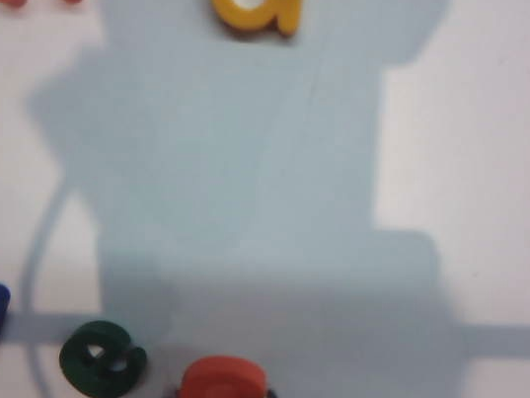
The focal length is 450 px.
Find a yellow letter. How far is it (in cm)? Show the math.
Pixel: (282, 4)
Opposite edges: (216, 11), (300, 11)
Size in the image = 300 - 216 = 84 px
Actual size ≈ 2.0 cm
Distance from the camera = focal length * actual size / size in the image = 450 * 2.0 / 84 = 10.7 cm
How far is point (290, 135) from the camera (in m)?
0.12
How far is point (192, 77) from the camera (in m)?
0.12
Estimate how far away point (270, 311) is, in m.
0.13
